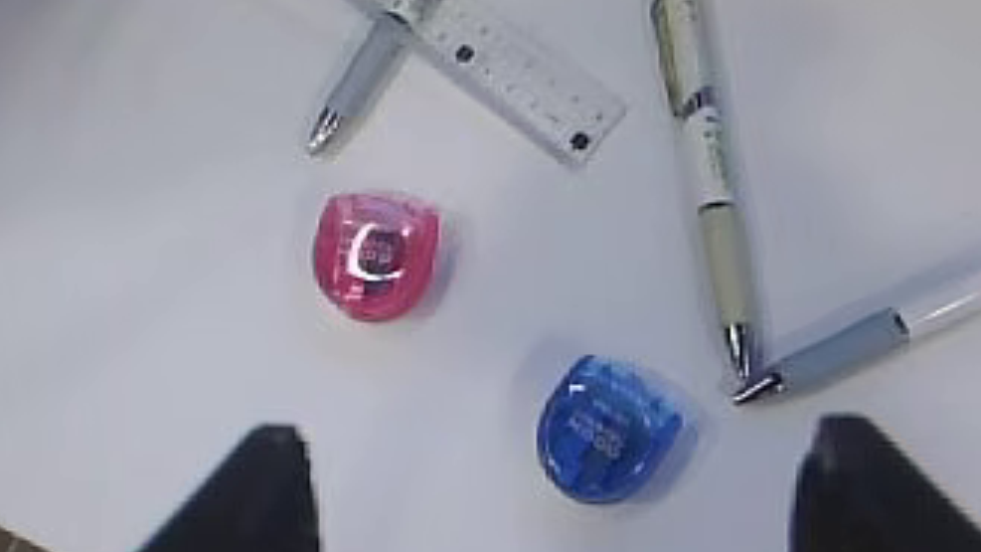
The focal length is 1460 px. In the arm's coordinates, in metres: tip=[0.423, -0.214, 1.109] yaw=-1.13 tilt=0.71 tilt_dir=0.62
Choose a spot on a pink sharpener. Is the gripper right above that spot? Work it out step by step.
Pink sharpener: pixel (380, 240)
Spot straight below the gripper: (692, 533)
Offset right in the image ≈ -0.096 m
Offset up in the image ≈ 0.090 m
Image right, in the arm's axes = (cos(yaw), sin(yaw)) = (cos(-1.13), sin(-1.13)) = (0.427, -0.904)
Image up, in the arm's axes = (-sin(yaw), cos(yaw)) = (0.904, 0.427)
Move = offset right × image right + offset up × image up = -0.096 × (0.427, -0.904) + 0.090 × (0.904, 0.427) = (0.040, 0.125) m
Goal = tip + move = (0.423, -0.214) + (0.040, 0.125) = (0.463, -0.089) m
Length of the move = √(0.040² + 0.125²) = 0.131 m
Lined up (within 0.02 m)? 0.131 ≥ 0.02, so no
